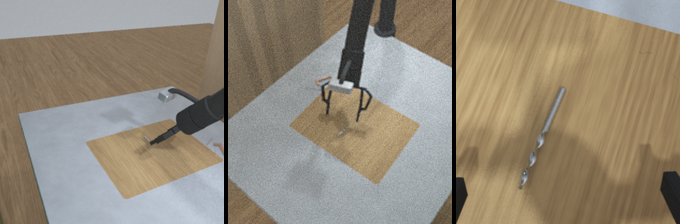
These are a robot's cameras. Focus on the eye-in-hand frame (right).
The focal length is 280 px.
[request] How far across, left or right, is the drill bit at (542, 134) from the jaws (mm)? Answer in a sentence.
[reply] Lining my fingers up with the drill bit at (542, 134) takes a sideways move of 12mm left.
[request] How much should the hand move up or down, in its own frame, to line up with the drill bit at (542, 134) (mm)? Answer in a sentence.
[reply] In the tool frame, the up-or-down offset from the tool line to the drill bit at (542, 134) is 5mm up.
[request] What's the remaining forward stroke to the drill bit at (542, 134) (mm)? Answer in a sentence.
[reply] Depth-wise, along the approach, the drill bit at (542, 134) lies in front of the fingers by 38mm.
